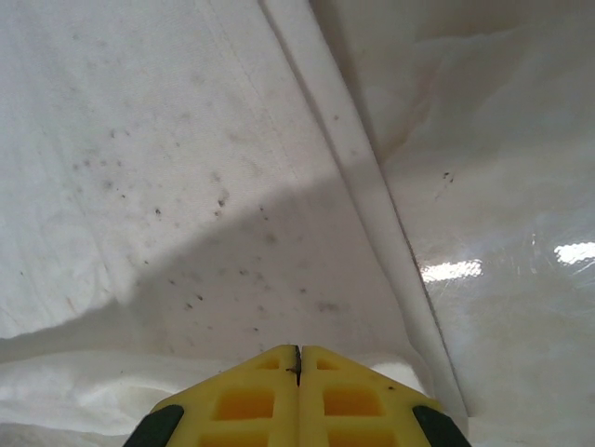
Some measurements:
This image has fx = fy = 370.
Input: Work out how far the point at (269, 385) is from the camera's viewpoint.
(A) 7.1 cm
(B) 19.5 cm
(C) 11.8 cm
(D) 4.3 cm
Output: (A) 7.1 cm
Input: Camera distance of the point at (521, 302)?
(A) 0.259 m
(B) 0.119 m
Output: (B) 0.119 m
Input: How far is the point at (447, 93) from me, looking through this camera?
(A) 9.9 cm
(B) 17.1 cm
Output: (A) 9.9 cm
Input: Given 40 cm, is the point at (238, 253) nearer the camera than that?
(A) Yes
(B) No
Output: (A) Yes
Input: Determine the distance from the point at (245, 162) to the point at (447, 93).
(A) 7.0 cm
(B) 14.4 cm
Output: (A) 7.0 cm
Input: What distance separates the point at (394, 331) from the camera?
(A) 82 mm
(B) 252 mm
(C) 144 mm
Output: (C) 144 mm
